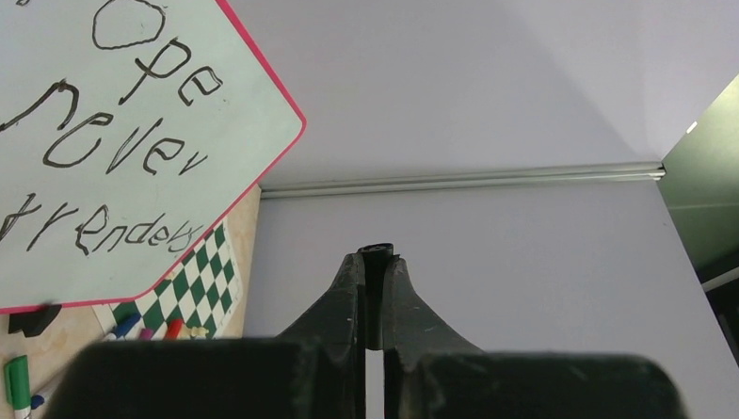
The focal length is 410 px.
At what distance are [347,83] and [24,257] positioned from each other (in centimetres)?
53.5

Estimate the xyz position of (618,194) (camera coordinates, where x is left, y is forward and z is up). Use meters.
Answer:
(-0.576, 0.927, 0.035)

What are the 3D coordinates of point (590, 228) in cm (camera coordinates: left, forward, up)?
(-49.2, 89.5, -4.2)

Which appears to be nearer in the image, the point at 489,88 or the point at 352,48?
the point at 352,48

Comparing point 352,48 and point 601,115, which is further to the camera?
point 601,115

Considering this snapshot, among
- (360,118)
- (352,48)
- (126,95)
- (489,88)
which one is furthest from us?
(360,118)

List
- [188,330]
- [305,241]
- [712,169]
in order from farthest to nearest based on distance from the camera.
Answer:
[712,169]
[305,241]
[188,330]

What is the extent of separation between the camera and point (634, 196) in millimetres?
920

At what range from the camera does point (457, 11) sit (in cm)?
59.4

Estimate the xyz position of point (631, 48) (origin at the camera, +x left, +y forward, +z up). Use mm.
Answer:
(-424, 650, 261)

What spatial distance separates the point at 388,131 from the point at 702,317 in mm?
727

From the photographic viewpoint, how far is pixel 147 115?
0.279m

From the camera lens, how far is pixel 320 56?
0.660 m

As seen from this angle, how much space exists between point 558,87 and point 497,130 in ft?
0.472

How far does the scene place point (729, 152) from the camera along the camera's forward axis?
49.35 inches

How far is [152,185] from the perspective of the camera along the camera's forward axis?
0.338 meters

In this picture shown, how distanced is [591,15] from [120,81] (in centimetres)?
63.4

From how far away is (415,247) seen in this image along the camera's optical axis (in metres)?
0.919

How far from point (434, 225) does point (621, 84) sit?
455 millimetres

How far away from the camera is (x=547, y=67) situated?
26.98 inches

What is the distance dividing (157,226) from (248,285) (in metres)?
0.480

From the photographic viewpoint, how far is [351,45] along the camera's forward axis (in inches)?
25.23

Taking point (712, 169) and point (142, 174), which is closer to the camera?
point (142, 174)
